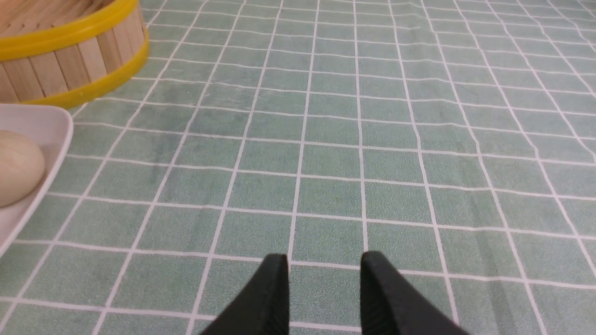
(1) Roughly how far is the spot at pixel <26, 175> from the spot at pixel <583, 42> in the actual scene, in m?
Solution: approx. 0.538 m
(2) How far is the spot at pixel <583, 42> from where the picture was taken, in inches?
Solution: approx. 18.2 in
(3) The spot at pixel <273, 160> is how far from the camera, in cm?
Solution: approx. 30.2 cm
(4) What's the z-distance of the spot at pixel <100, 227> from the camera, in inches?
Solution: approx. 10.0 in
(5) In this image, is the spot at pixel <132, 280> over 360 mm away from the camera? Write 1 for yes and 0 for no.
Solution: 0
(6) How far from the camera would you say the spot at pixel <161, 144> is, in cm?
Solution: approx. 31.2 cm
